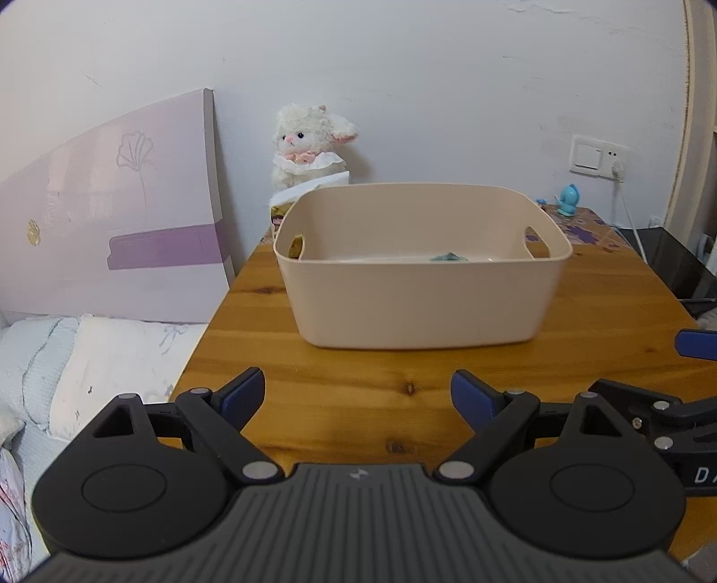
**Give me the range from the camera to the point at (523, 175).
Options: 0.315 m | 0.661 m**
0.661 m

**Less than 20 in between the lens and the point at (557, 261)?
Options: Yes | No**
Yes

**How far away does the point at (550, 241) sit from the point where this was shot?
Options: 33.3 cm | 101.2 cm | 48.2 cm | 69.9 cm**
33.3 cm

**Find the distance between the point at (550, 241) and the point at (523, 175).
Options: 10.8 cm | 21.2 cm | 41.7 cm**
41.7 cm

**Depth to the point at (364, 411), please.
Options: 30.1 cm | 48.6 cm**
30.1 cm

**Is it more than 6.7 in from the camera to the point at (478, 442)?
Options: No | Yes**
No

